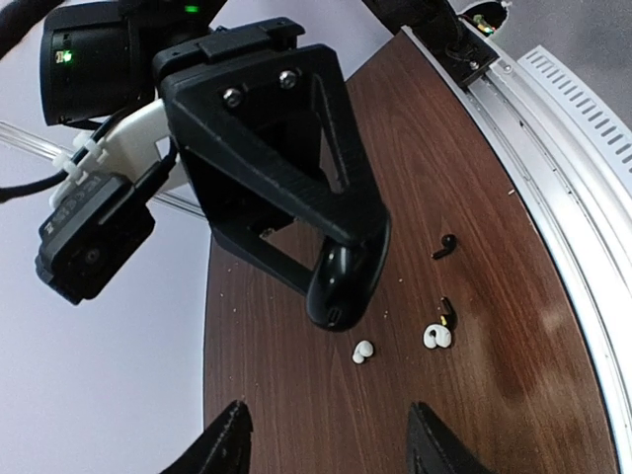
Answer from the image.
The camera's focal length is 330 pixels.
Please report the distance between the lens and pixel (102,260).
11.7 cm.
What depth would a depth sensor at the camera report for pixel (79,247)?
10.4 cm.
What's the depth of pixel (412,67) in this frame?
45.8 cm.
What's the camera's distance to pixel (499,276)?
27.4 cm.
